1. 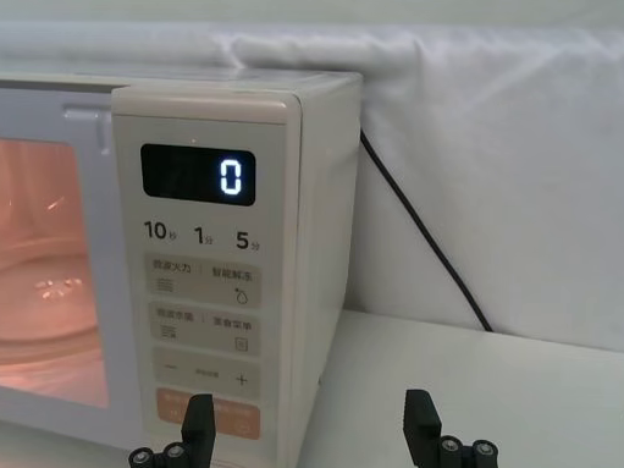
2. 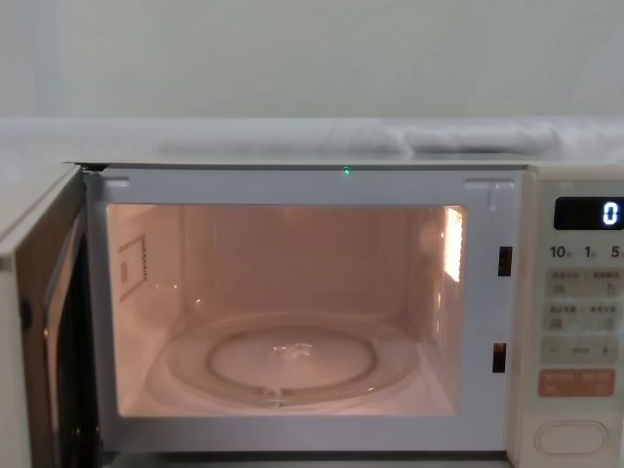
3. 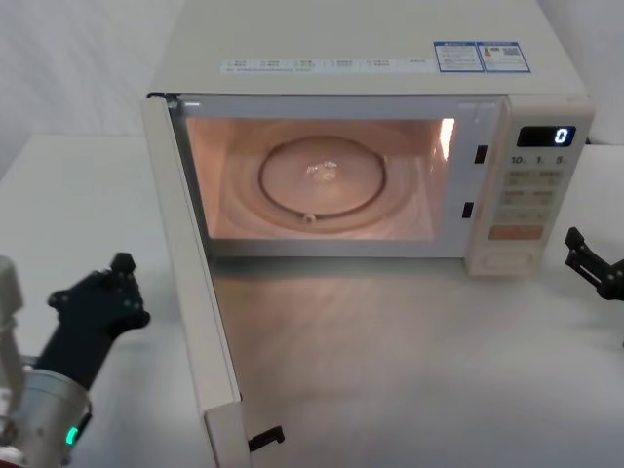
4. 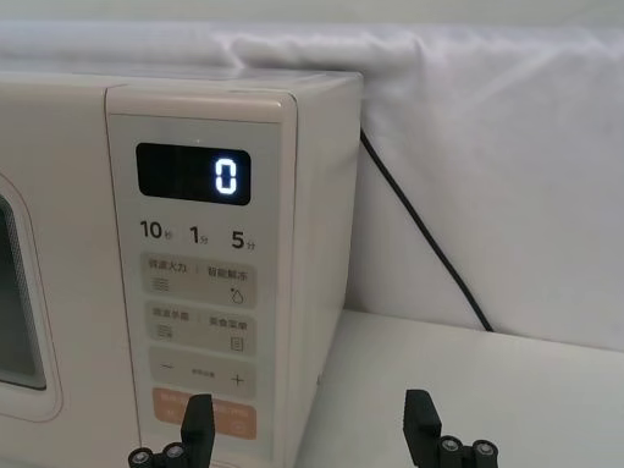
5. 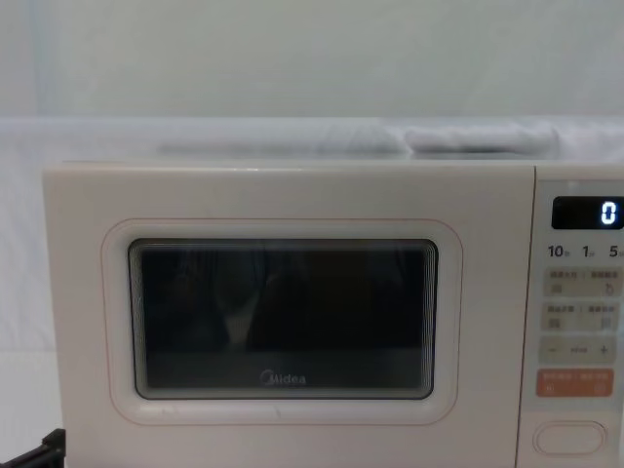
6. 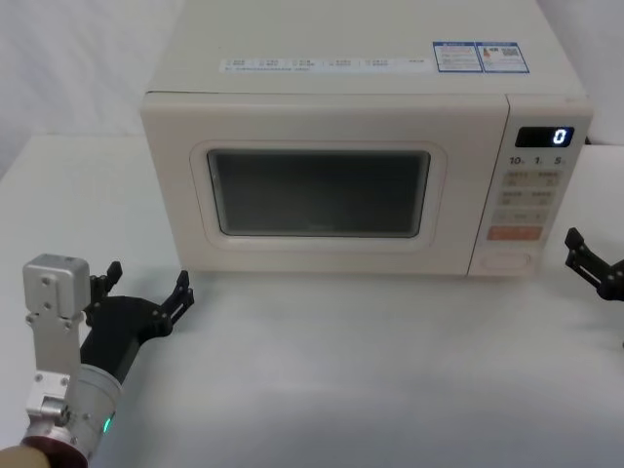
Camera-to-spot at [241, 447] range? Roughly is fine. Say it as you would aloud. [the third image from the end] Twenty-five centimetres.
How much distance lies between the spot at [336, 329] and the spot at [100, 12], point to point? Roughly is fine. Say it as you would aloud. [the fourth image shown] Forty-nine centimetres.
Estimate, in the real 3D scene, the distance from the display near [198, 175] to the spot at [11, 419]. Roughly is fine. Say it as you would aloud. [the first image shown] Twenty-four centimetres.
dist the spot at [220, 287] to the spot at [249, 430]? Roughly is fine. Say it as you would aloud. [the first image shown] Eight centimetres.
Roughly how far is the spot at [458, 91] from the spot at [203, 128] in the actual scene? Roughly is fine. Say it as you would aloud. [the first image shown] Thirty-one centimetres.
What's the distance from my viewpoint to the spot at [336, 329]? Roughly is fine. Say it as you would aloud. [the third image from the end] Forty-nine centimetres.
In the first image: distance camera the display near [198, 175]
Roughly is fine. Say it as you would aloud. Twenty-one centimetres.
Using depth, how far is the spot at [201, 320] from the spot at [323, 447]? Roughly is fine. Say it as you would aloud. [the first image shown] Eighteen centimetres.
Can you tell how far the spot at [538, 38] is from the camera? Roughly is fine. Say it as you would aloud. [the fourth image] Forty-two centimetres.
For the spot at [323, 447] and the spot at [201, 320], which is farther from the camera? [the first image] The spot at [323, 447].
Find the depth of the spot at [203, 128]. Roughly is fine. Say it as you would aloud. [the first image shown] Twenty centimetres.
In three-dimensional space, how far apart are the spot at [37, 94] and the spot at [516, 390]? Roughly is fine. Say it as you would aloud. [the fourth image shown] Forty-three centimetres.
